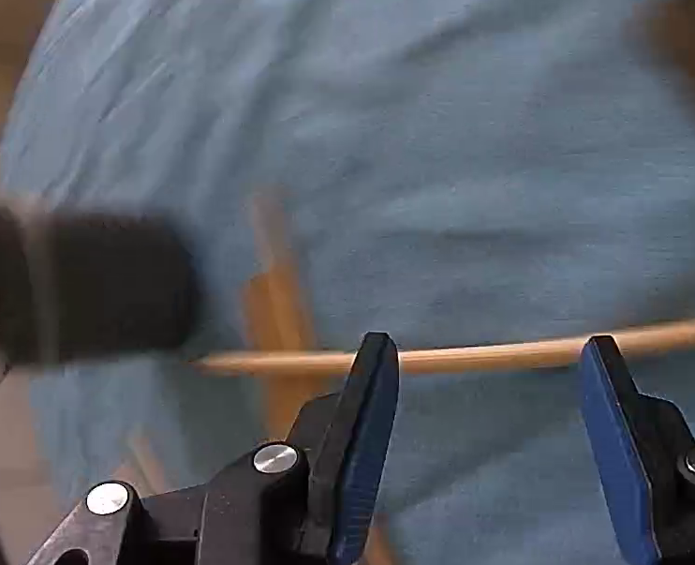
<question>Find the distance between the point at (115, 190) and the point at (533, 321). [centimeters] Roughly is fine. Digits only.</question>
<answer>27</answer>
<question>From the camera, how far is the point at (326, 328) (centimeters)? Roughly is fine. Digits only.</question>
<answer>21</answer>
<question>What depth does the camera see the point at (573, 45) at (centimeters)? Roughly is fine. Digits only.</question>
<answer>14</answer>
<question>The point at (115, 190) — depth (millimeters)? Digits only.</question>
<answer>333</answer>
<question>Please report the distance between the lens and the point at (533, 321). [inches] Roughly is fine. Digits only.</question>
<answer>6</answer>
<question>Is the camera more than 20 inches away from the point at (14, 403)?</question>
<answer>yes</answer>
